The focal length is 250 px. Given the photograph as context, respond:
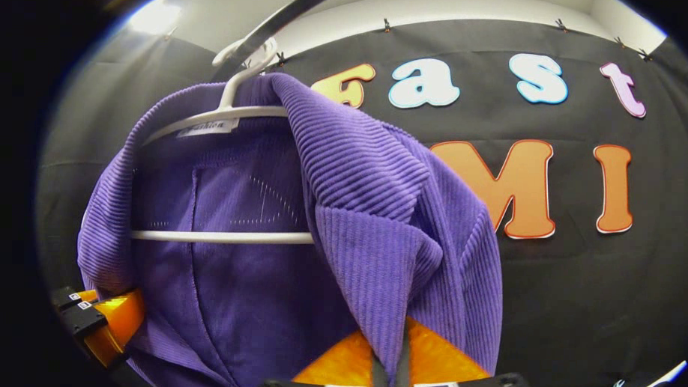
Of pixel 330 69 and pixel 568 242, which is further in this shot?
pixel 330 69

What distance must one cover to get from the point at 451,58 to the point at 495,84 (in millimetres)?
213

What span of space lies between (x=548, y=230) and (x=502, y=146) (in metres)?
0.32

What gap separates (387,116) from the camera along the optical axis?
804 mm

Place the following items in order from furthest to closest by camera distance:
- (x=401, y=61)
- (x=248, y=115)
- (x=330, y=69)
(x=330, y=69) → (x=401, y=61) → (x=248, y=115)

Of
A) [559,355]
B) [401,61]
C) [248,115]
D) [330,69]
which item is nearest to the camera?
[248,115]

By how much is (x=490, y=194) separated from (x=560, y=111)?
0.43 meters

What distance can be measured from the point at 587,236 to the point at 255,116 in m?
0.82

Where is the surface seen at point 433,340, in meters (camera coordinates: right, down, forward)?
(0.043, 0.087, 0.095)

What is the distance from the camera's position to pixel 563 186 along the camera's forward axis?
470 millimetres

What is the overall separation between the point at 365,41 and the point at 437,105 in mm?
583

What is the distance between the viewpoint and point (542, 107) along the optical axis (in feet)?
1.70

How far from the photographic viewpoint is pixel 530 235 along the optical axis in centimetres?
50.9

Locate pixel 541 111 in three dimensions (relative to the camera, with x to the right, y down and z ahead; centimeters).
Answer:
(59.9, -32.6, 52.1)

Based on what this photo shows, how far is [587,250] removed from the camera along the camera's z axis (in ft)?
1.30

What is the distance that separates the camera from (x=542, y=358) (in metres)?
0.39

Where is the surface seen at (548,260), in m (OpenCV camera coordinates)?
(0.574, 0.208, 0.468)

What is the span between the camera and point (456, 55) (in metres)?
0.69

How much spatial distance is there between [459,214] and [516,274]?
590mm

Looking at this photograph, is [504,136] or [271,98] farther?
[504,136]

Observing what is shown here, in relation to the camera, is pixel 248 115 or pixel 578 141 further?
pixel 578 141

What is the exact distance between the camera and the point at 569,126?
0.46 meters

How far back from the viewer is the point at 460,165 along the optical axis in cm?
64.4
